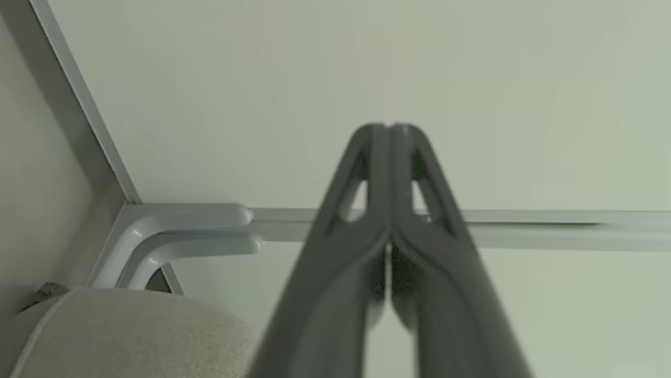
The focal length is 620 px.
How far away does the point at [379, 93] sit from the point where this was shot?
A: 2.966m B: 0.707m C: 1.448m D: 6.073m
B
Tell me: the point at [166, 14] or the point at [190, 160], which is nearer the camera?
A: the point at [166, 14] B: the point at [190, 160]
A
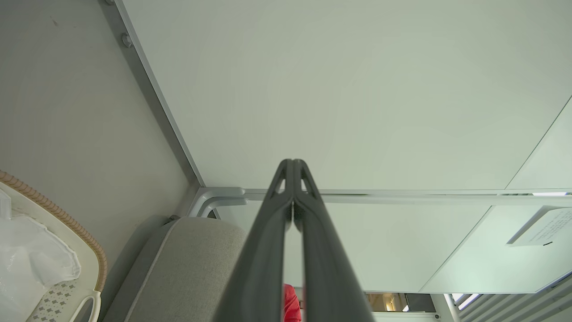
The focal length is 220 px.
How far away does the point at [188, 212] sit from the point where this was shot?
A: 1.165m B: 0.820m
B
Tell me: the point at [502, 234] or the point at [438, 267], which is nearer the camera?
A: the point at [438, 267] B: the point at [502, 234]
B
